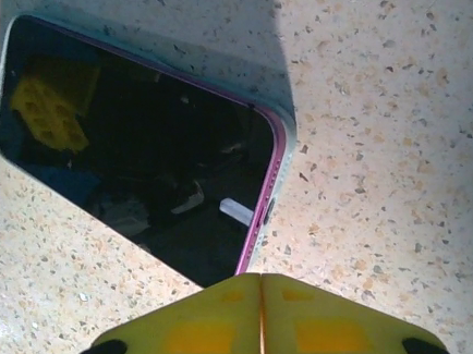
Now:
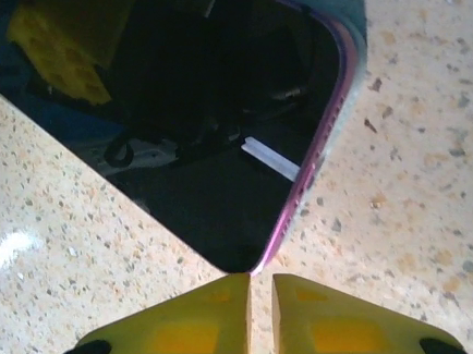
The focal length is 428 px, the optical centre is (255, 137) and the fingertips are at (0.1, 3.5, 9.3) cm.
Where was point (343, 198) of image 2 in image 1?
[290, 229]
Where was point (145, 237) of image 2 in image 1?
[145, 277]
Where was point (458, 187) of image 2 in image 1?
[363, 214]
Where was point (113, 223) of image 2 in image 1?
[118, 268]
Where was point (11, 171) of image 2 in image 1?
[29, 234]
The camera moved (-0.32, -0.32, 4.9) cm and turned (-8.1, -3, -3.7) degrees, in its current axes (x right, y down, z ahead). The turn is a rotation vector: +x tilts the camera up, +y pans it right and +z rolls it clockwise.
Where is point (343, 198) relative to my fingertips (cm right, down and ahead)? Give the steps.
Same point in image 1: (290, 229)
Lens distortion: small
Corrected for the turn = (290, 229) rotated by (8.1, 3, 3.7) degrees = (308, 170)
Shift in x = 308 - 343 = -35 px
Pixels from centre = 308 - 255 = 53 px
Depth = (focal length * move right - pixels from centre * move ahead) / shift = (428 * (-0.32) - 53 * 4.9) / (-35) = (-136.96 - 259.7) / (-35) = -396.66 / (-35) = 11.3 cm
Right of the camera = (x - centre x) * depth / focal length = (343 - 255) * 11.3 / 428 = 2.3 cm
Down from the camera = (y - centre y) * depth / focal length = (198 - 137) * 11.3 / 428 = 1.6 cm
Offset = (right, down, depth) - fingertips = (2.3, 1.6, 11.3) - (0.1, 3.5, 9.3) = (2.2, -1.9, 2.0) cm
Is that point where the fingertips would close? no
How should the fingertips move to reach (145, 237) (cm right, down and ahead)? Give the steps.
Same point in image 1: (145, 277)
Lens distortion: small
Corrected for the turn = (145, 277) rotated by (8.1, 3, 3.7) degrees = (165, 205)
Shift in y = 205 - 237 = -32 px
Pixels from centre = 205 - 137 = 68 px
Depth = (focal length * move down - pixels from centre * move ahead) / shift = (428 * (-0.32) - 68 * 4.9) / (-32) = (-136.96 - 333.2) / (-32) = -470.16 / (-32) = 14.7 cm
Right of the camera = (x - centre x) * depth / focal length = (145 - 255) * 14.7 / 428 = -3.8 cm
Down from the camera = (y - centre y) * depth / focal length = (237 - 137) * 14.7 / 428 = 3.4 cm
Offset = (right, down, depth) - fingertips = (-3.8, 3.4, 14.7) - (0.1, 3.5, 9.3) = (-3.9, -0.1, 5.4) cm
Is that point where the fingertips would close? no
